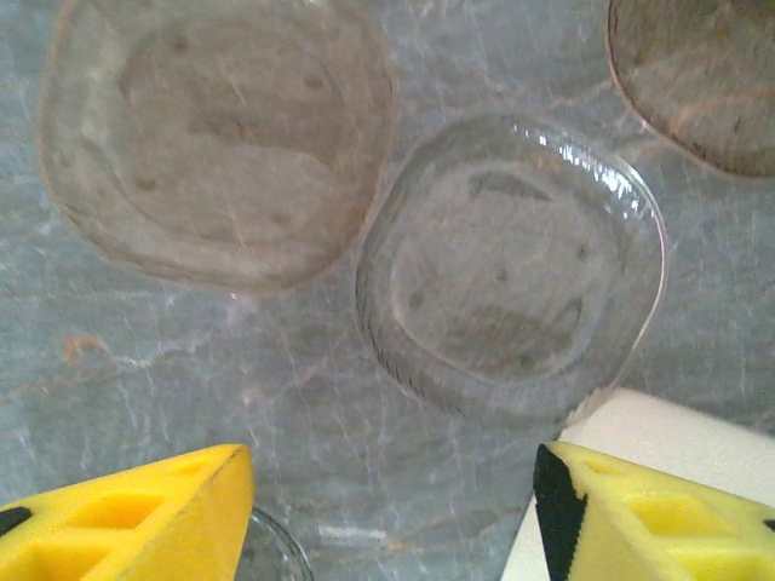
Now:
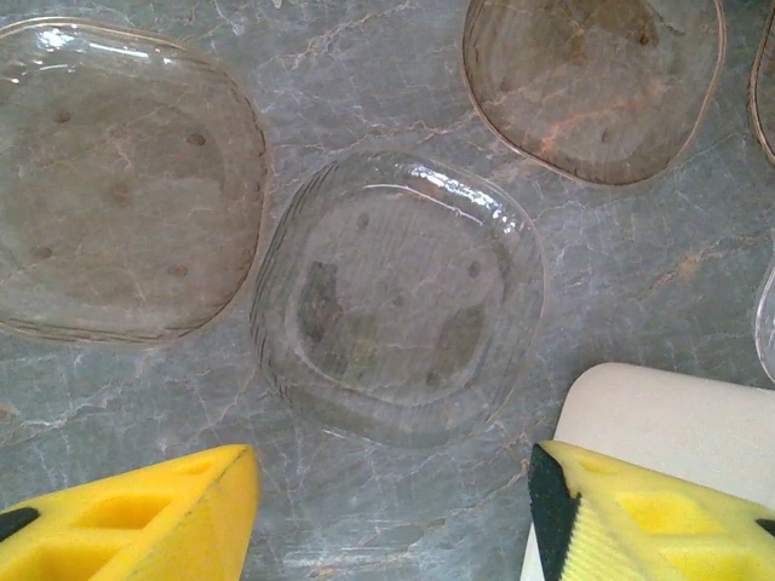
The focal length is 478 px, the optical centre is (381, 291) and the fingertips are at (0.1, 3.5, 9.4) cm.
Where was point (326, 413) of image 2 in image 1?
[417, 383]
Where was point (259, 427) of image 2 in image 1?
[345, 391]
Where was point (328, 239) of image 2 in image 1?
[438, 204]
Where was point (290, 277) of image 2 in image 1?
[395, 240]
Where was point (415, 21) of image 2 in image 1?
out of view
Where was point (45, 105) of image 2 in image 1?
[163, 29]
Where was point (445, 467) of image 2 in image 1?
[527, 454]
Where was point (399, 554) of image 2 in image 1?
[470, 537]
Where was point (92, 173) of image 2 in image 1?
[204, 107]
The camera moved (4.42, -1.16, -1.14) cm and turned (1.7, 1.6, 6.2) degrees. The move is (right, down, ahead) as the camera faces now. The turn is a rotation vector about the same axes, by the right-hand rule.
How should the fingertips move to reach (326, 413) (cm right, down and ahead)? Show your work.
Same point in image 1: (417, 383)
Lens distortion: small
Corrected for the turn = (417, 383) rotated by (-1.7, -1.6, -6.2) degrees = (414, 394)
Parallax in x = 414 - 326 = 88 px
Pixels from centre = 414 - 381 = 33 px
Depth = (focal length * move right - pixels from centre * move ahead) / parallax = (478 * 4.42 - 33 * (-1.14)) / 88 = (2112.76 - (-37.62)) / 88 = 2150.38 / 88 = 24.4 cm
Right of the camera = (x - centre x) * depth / focal length = (326 - 381) * 24.4 / 478 = -2.8 cm
Down from the camera = (y - centre y) * depth / focal length = (413 - 291) * 24.4 / 478 = 6.2 cm
Offset = (right, down, depth) - fingertips = (-2.8, 6.2, 24.4) - (0.1, 3.5, 9.4) = (-2.9, 2.7, 15.0) cm
Between the fingers? no
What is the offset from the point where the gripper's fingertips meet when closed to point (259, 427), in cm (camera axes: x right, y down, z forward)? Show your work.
Same point in image 1: (345, 391)
Lens distortion: small
Corrected for the turn = (345, 391) rotated by (-1.7, -1.6, -6.2) degrees = (343, 410)
Parallax in x = 343 - 259 = 84 px
Pixels from centre = 343 - 381 = -38 px
Depth = (focal length * move right - pixels from centre * move ahead) / parallax = (478 * 4.42 - (-38) * (-1.14)) / 84 = (2112.76 - 43.32) / 84 = 2069.44 / 84 = 24.6 cm
Right of the camera = (x - centre x) * depth / focal length = (259 - 381) * 24.6 / 478 = -6.3 cm
Down from the camera = (y - centre y) * depth / focal length = (427 - 291) * 24.6 / 478 = 7.0 cm
Offset = (right, down, depth) - fingertips = (-6.3, 7.0, 24.6) - (0.1, 3.5, 9.4) = (-6.4, 3.5, 15.2) cm
Between the fingers? no
